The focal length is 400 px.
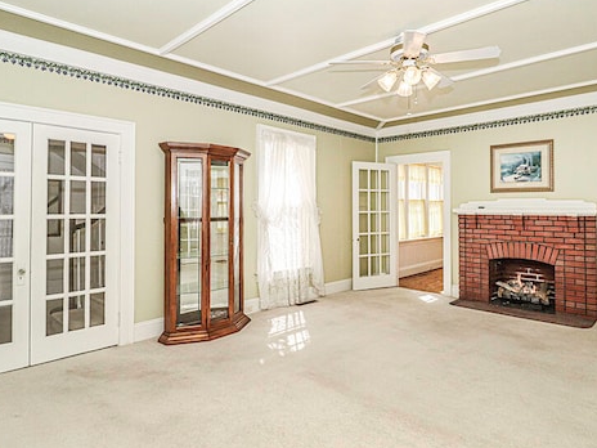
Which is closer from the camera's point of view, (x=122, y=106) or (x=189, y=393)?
(x=189, y=393)

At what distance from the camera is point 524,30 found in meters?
3.20

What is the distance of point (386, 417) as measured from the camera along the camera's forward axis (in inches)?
104

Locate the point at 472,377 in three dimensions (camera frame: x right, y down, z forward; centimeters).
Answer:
(138, 121, 326)

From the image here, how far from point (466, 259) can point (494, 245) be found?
1.49ft

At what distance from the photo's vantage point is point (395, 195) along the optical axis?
684 cm

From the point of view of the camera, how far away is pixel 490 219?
224 inches

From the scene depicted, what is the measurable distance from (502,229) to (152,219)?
4545 millimetres

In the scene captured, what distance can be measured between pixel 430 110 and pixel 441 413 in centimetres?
425

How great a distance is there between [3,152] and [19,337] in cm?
152

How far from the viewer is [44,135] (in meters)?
3.39

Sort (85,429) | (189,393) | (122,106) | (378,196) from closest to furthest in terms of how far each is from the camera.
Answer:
1. (85,429)
2. (189,393)
3. (122,106)
4. (378,196)

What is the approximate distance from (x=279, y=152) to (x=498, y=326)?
3383 millimetres

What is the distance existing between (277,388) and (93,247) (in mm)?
2126

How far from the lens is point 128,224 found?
3.92 m

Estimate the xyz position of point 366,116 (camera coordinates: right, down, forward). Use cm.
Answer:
(102, -164, 609)

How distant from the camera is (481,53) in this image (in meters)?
2.83

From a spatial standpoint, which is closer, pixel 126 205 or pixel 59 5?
pixel 59 5

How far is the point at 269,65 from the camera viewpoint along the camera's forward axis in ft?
13.0

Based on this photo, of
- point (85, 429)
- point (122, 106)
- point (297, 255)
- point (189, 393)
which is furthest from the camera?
point (297, 255)

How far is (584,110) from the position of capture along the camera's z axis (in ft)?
16.5

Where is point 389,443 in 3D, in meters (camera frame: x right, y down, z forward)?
(0.52, 1.26, 2.37)
